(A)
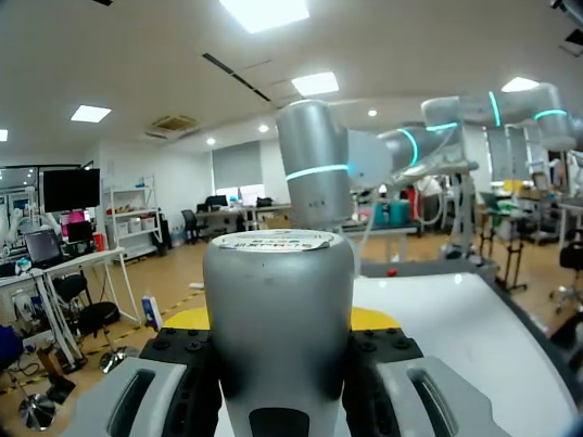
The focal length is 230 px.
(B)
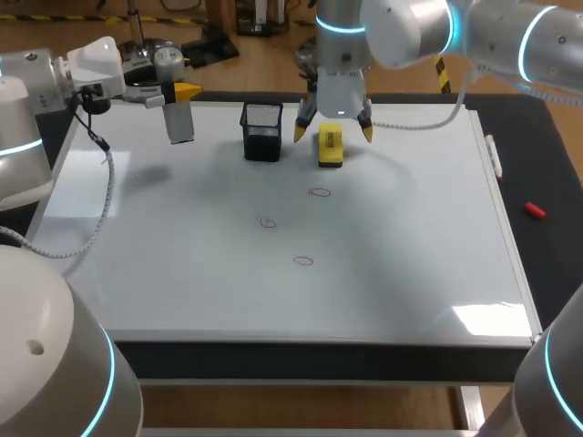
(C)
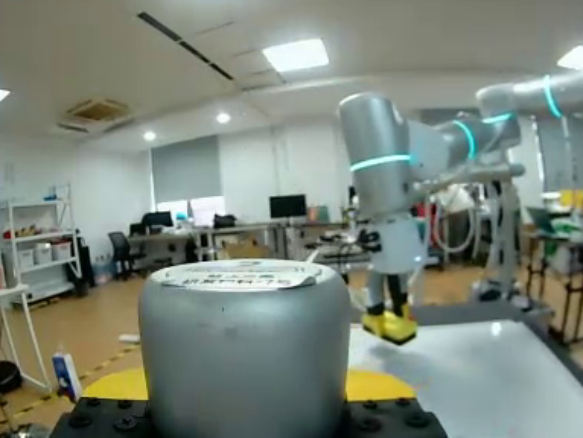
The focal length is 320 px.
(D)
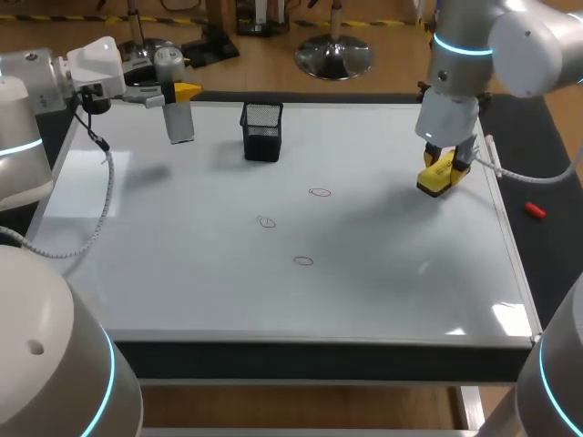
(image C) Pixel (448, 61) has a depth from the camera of 3.3 m.
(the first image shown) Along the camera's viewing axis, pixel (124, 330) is 1.5 m out.
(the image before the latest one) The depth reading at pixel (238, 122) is 5.0 m.
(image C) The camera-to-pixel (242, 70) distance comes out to 3.4 m.
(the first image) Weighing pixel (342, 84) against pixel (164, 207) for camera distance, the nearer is pixel (342, 84).
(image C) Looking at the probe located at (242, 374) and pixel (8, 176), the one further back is pixel (8, 176).
